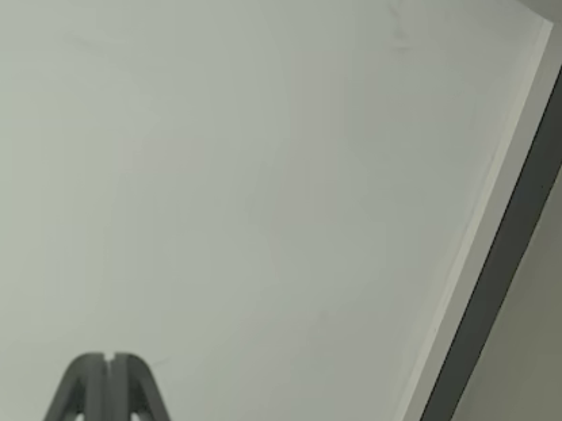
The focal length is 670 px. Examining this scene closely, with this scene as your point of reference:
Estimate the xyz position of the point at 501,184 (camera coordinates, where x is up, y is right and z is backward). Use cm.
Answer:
(2.1, 19.8, -68.2)

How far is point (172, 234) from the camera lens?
61.4 centimetres

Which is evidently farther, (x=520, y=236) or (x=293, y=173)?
(x=520, y=236)

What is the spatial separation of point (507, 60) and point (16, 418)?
0.574 metres

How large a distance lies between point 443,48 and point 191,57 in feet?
0.710

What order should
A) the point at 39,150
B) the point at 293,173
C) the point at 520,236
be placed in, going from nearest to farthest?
the point at 39,150 < the point at 293,173 < the point at 520,236

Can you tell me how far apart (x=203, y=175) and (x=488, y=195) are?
0.271 m

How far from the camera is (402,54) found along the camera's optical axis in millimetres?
616

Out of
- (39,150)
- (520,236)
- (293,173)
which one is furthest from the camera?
(520,236)

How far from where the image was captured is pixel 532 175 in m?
0.681

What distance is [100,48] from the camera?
1.764 ft

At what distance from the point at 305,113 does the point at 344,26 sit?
76mm

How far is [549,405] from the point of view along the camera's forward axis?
0.658 meters

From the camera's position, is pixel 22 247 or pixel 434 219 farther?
pixel 434 219

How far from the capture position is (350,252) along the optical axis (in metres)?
0.672

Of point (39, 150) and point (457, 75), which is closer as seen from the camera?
point (39, 150)

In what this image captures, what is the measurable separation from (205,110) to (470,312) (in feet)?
1.134

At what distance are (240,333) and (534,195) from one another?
0.991ft

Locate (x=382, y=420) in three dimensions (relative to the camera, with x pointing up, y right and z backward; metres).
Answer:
(-0.234, 0.110, -0.763)

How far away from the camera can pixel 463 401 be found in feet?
2.501

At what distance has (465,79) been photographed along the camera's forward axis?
2.106ft

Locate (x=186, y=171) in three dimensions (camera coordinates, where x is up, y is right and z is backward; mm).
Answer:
(35, -84, -596)

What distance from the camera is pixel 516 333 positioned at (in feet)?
2.324
